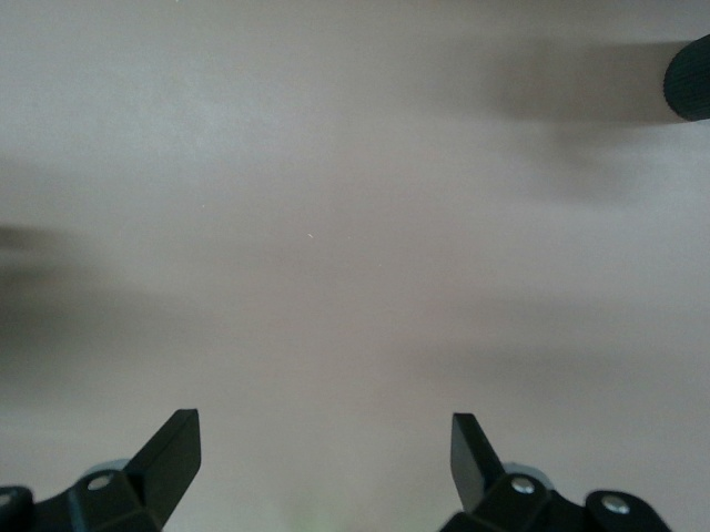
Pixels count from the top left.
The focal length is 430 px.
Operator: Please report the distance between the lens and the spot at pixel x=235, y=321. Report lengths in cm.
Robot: About 60.7 cm.
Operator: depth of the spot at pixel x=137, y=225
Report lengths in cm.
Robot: About 58.7 cm.
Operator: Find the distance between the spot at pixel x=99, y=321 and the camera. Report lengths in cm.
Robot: About 61.4 cm.
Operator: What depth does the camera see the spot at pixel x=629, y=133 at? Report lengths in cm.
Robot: About 54.4 cm.
